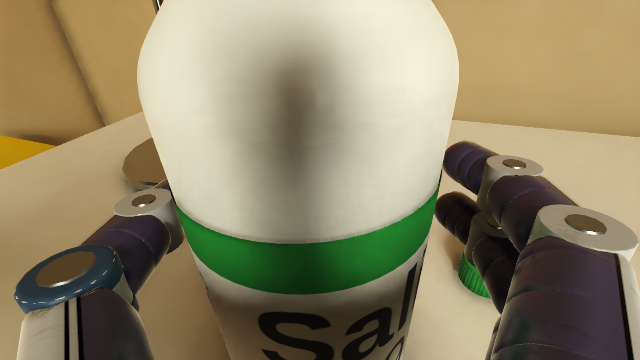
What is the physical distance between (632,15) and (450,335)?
0.460 m

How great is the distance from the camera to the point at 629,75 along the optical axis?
38.9 centimetres

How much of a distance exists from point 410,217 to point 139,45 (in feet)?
2.520

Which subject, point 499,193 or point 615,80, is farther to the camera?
point 615,80

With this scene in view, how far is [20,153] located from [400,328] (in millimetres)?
634

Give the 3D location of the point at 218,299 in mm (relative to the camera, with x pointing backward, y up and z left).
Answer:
(-77, -30, 26)

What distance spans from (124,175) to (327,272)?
309 millimetres

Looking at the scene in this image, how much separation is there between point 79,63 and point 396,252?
3.126ft

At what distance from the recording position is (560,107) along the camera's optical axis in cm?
43.4

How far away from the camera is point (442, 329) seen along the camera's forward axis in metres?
0.159

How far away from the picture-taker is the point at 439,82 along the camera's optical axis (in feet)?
0.168

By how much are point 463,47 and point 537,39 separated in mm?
89

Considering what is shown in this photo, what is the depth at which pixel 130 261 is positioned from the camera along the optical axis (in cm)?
8.4

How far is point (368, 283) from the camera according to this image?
6.6cm

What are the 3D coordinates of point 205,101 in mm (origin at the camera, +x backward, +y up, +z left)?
(-45, 12, 17)

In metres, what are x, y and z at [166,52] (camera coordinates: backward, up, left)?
(-0.048, 0.020, 0.024)

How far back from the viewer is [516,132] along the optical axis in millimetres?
361

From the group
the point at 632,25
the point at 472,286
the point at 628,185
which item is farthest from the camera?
the point at 632,25

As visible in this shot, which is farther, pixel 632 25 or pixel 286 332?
pixel 632 25

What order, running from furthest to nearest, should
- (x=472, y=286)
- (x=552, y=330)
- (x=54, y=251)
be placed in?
1. (x=54, y=251)
2. (x=472, y=286)
3. (x=552, y=330)

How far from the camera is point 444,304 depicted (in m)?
0.171

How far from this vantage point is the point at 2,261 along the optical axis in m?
0.211
